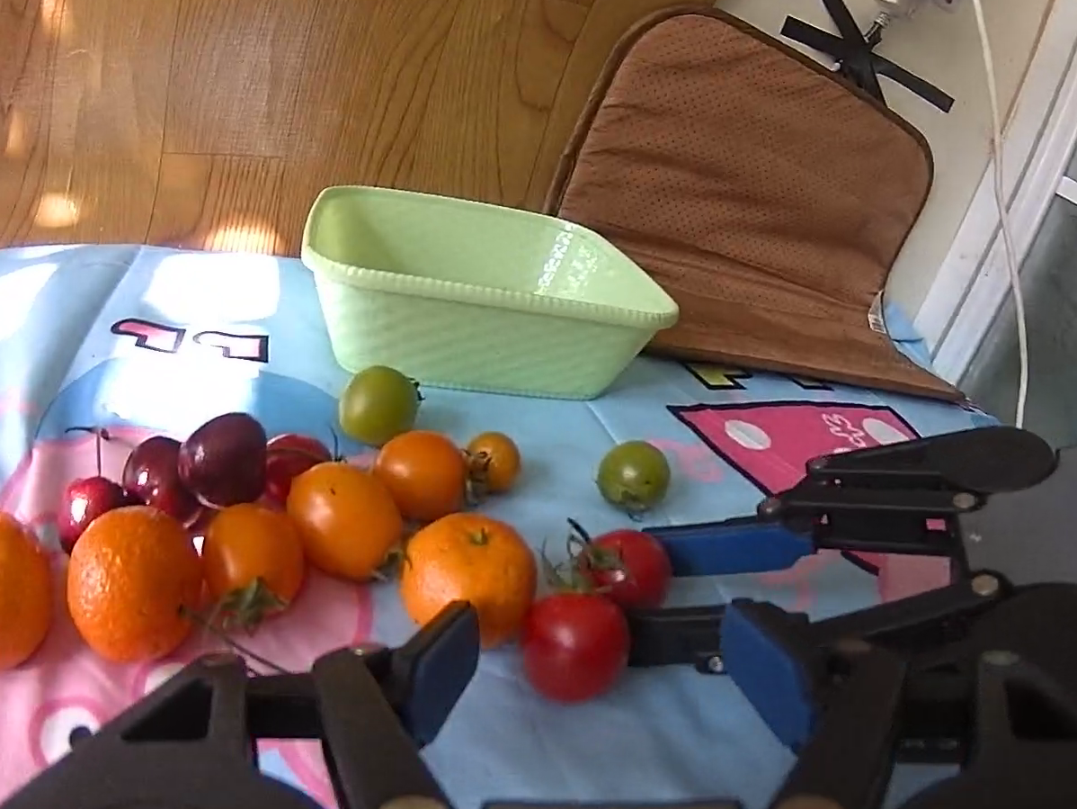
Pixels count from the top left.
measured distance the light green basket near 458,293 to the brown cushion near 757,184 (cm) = 35
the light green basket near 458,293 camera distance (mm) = 248
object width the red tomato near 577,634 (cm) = 3
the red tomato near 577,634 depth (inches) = 6
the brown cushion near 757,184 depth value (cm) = 51
